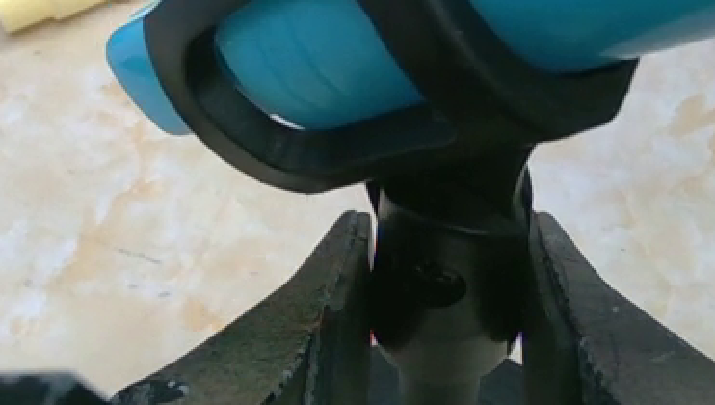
**Question:** Give the depth of pixel (604, 184) relative to the camera.
1. 130 in 2. 13 in 3. 28 in 4. 60 in
**Answer:** 2.

**Question:** Between pixel (627, 365) and pixel (494, 135), how far is it?
1. 1 in 2. 2 in
**Answer:** 1.

**Question:** How far off is pixel (494, 135) from whoever took this picture?
1. 6 in 2. 11 in 3. 2 in 4. 3 in
**Answer:** 4.

